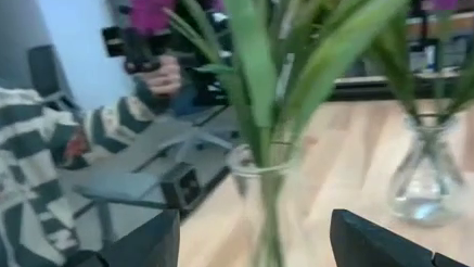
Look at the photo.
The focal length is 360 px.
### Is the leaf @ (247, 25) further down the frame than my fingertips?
No.

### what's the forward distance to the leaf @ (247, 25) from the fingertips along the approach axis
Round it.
About 0.10 m.

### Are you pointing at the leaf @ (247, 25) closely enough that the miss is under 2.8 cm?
no

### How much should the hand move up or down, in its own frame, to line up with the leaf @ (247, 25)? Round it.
0.06 m up.

